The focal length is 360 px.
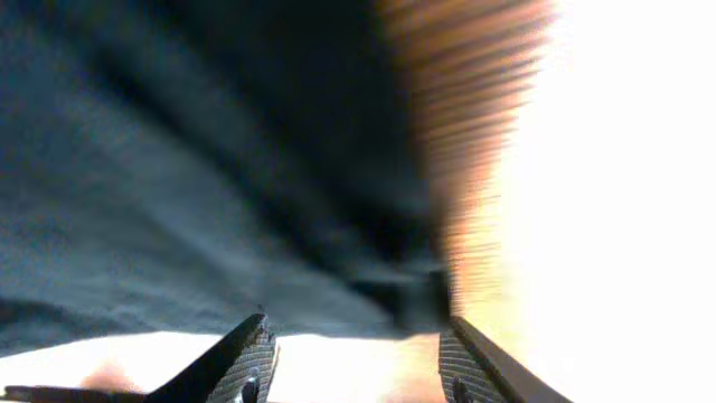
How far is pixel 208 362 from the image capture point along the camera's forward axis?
0.066m

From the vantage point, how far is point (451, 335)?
0.087m

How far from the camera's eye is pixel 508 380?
0.060 metres

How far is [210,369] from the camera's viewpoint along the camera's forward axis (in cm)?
6.3

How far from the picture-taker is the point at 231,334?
78mm

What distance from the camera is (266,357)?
0.093 meters

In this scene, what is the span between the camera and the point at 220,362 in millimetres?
66
